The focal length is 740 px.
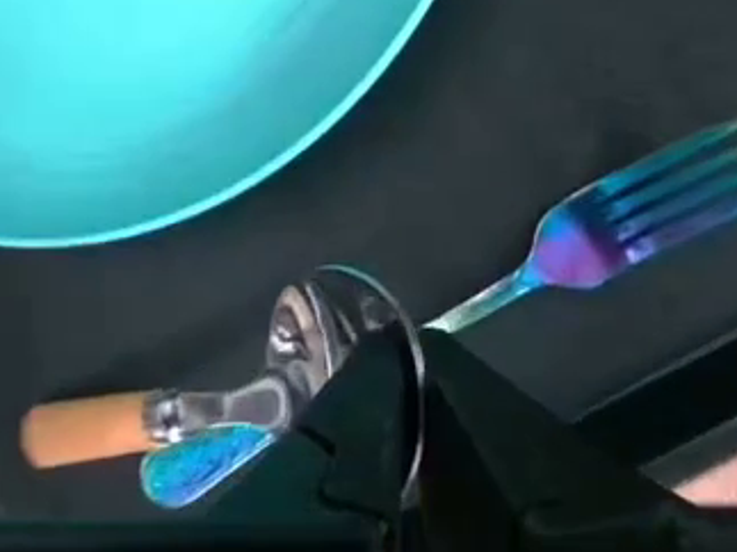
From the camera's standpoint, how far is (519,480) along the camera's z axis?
6.4 cm

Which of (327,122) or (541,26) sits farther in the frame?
(541,26)

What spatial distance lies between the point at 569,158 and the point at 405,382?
142 millimetres

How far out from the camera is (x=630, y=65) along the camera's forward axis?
20.7cm

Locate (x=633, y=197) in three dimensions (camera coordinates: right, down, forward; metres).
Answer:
(0.074, -0.022, 0.209)

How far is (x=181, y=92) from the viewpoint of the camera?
0.219m

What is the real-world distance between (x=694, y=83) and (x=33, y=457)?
23.2 centimetres

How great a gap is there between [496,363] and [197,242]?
9.7 cm

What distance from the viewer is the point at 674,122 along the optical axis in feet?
0.681

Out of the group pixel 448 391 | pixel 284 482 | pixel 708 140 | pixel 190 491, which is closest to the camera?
pixel 284 482

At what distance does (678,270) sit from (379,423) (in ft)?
0.533

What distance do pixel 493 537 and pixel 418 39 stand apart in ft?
0.566

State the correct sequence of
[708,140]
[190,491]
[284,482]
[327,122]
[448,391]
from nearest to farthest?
[284,482]
[448,391]
[327,122]
[708,140]
[190,491]

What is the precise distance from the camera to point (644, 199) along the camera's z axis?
0.209 m

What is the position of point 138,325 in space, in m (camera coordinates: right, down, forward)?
(-0.073, 0.015, 0.231)

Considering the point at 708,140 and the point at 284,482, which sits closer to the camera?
the point at 284,482

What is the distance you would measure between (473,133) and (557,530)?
0.171m

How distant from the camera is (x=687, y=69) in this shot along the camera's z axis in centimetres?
20.5

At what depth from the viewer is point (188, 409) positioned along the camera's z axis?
0.232m

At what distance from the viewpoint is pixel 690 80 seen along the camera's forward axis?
20.6 centimetres

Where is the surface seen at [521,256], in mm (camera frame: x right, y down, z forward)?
(44, -6, 217)

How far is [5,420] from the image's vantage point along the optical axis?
241 mm
